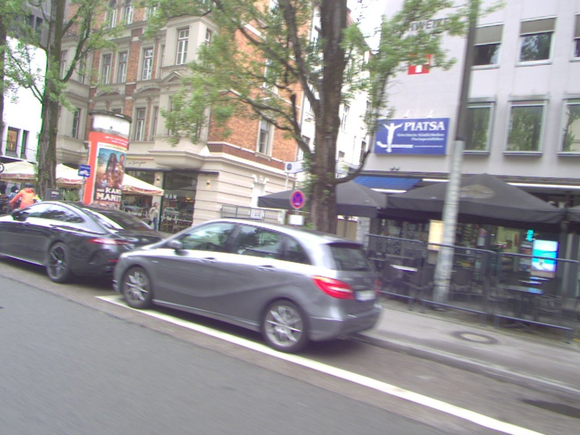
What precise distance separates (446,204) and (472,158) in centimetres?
716

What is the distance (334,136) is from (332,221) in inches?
81.1

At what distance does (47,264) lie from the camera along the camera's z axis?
839 centimetres

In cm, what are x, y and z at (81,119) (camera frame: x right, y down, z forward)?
(-1407, -633, 3107)

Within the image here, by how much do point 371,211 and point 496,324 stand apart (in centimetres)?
399

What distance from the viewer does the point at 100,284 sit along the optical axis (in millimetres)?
8393

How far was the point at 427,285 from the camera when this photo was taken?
378 inches

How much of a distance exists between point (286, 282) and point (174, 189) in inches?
1077

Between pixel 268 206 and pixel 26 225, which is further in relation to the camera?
pixel 268 206

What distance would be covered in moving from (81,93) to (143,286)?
28341 millimetres

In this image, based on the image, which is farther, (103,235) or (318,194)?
(318,194)

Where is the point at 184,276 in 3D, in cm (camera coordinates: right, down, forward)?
(-149, 80, 633)

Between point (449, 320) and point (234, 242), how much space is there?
4778 mm

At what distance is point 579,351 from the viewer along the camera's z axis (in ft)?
22.8

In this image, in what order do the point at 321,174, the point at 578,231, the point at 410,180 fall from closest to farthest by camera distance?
the point at 321,174 < the point at 578,231 < the point at 410,180

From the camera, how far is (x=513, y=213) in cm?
939

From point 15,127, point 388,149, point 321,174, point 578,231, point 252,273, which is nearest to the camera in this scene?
point 252,273

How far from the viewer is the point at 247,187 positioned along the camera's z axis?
2525 cm

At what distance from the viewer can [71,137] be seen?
30.5 metres

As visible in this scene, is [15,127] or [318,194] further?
[15,127]

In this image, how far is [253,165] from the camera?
25.4 metres

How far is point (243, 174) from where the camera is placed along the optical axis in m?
24.9

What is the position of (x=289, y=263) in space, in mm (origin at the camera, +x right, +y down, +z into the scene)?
(-2, 554, 5520)
